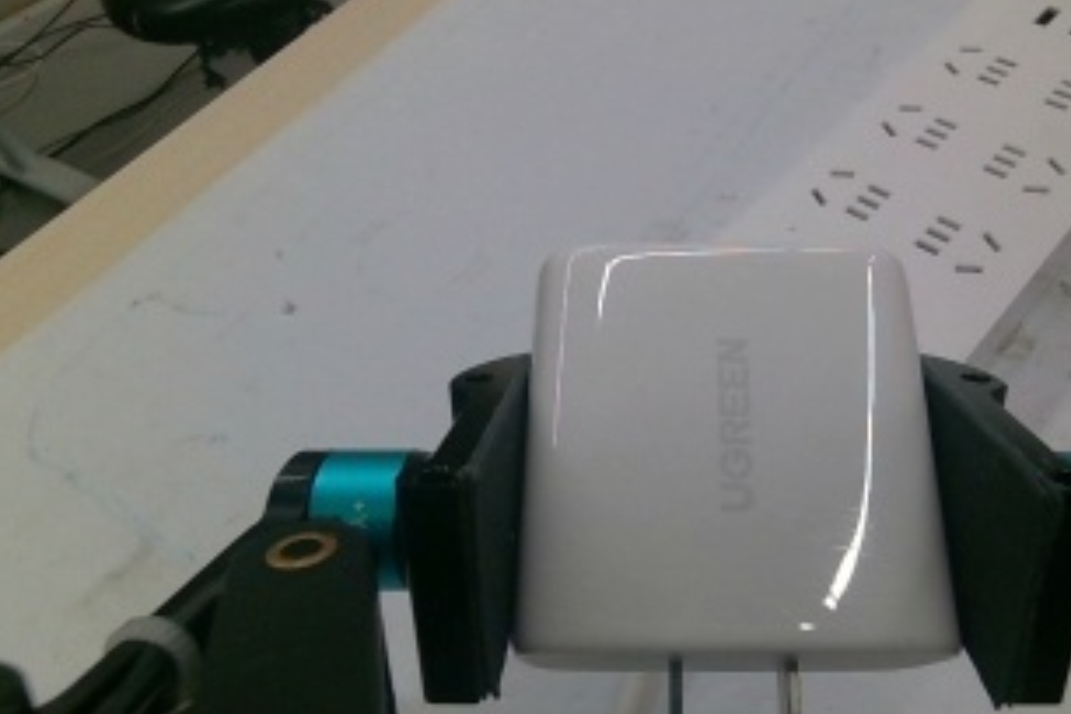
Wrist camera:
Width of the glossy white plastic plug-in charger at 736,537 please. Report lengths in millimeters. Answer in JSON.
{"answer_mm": 49}
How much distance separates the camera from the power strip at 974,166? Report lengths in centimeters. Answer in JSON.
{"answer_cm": 25.0}
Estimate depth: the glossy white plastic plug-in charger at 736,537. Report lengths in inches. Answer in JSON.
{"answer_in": 3.5}
